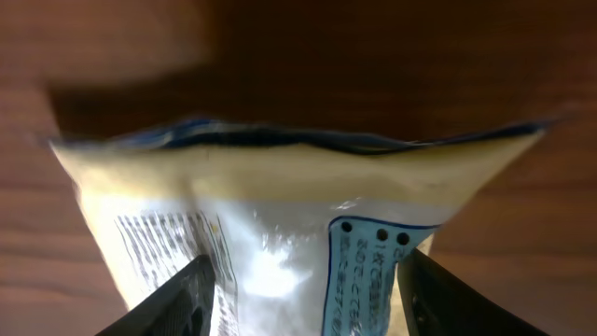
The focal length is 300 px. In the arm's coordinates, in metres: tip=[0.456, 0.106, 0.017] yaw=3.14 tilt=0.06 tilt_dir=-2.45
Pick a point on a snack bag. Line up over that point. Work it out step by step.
Snack bag: at (305, 205)
Going straight down, the gripper lands at: (293, 248)
Gap right in the image ≈ 0.004 m
Gap up in the image ≈ 0.016 m
Image right, in the arm's axes = (cos(yaw), sin(yaw)) = (cos(3.14), sin(3.14)) = (-1.000, 0.002)
Image up, in the arm's axes = (-sin(yaw), cos(yaw)) = (-0.002, -1.000)
Move = gap right × image right + gap up × image up = 0.004 × (-1.000, 0.002) + 0.016 × (-0.002, -1.000) = (-0.004, -0.016) m
New position = tip + move = (0.456, 0.106) + (-0.004, -0.016) = (0.452, 0.090) m
Distance to move = √((-0.004)² + (-0.016)²) = 0.016 m
Lined up to begin with (within 0.02 m)? 0.016 < 0.02, so yes
